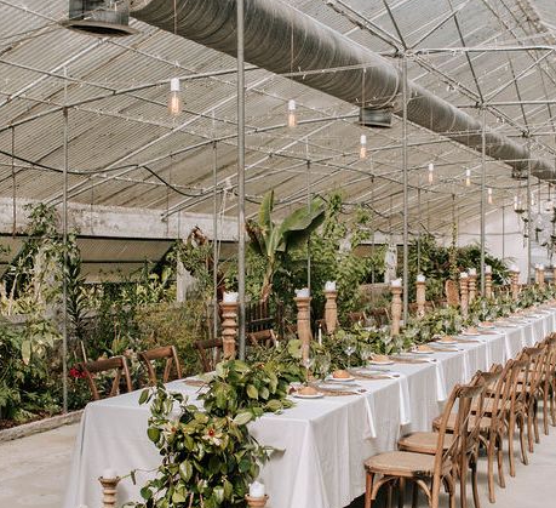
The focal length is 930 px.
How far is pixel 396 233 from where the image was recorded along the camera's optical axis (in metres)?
26.4

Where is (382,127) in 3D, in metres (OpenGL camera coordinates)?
(1.14, 1.38, -10.28)

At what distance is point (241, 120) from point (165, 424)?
6.56 feet

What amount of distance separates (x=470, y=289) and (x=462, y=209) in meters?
19.9

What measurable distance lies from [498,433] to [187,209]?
36.9 ft

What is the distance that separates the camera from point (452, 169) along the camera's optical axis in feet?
77.2

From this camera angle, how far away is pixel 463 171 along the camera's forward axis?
24.0 meters

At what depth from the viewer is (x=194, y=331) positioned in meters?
9.70

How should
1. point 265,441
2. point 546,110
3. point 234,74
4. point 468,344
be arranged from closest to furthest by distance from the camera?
1. point 265,441
2. point 468,344
3. point 234,74
4. point 546,110

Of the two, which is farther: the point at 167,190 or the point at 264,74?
the point at 167,190

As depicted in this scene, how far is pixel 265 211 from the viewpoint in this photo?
32.2 feet

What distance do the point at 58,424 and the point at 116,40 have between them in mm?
3955

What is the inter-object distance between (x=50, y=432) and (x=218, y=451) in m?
4.03

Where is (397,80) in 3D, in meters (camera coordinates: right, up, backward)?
(1.25, 1.80, -9.76)

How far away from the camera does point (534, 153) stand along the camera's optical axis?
66.5 feet

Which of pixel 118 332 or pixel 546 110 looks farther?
pixel 546 110

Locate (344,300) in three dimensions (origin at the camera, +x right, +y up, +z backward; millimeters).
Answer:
(801, -554, -11173)

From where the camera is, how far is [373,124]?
10050 millimetres

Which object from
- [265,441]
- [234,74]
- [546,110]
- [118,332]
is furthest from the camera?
[546,110]

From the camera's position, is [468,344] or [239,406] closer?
[239,406]

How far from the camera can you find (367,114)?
1006 centimetres

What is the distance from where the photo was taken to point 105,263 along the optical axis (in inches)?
615

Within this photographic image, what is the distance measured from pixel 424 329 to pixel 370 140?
36.1ft
